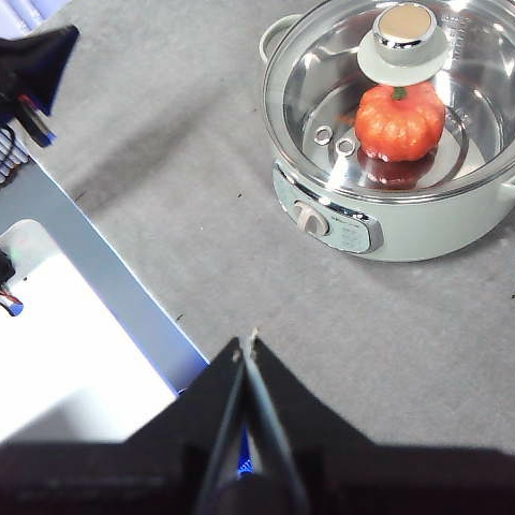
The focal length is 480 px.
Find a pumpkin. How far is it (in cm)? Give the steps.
Pixel: (400, 121)
Endpoints: (353, 125), (444, 120)
Span in pixels = sqrt((444 - 353)^2 + (125 - 120)^2) = 91 px
True span ≈ 8.1 cm
Distance = focal length * true span / span in pixels = 480 * 8.1 / 91 = 42.7 cm
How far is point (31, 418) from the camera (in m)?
0.515
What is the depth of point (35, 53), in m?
0.425
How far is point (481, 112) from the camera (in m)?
0.476
